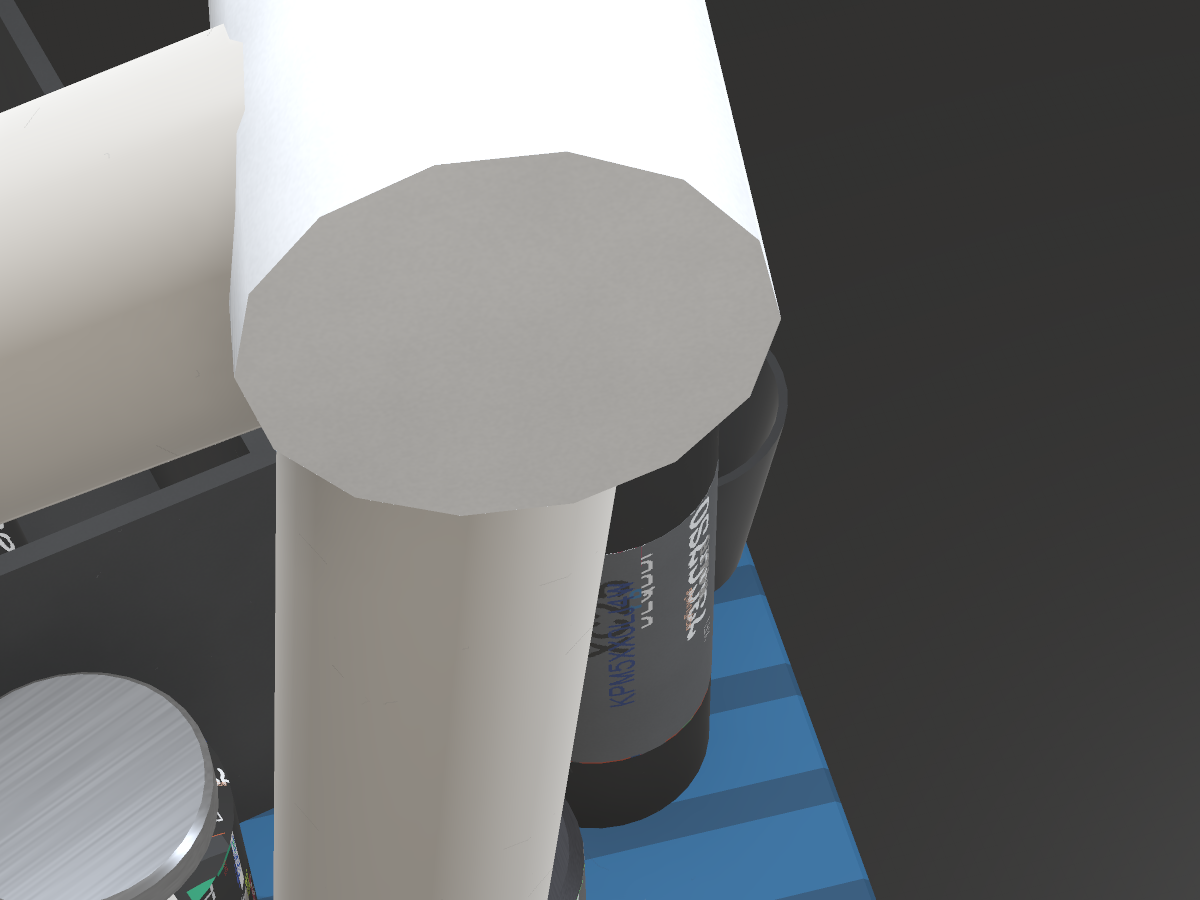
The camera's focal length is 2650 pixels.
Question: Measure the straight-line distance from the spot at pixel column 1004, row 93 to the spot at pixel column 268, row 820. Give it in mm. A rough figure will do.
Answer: 1683 mm

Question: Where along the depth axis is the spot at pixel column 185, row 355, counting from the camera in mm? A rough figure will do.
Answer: 340 mm

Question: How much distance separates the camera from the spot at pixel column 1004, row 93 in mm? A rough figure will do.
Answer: 2413 mm

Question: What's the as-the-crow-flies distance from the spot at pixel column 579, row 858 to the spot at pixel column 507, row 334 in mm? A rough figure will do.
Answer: 420 mm

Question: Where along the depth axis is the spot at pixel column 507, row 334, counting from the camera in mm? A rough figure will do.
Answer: 329 mm

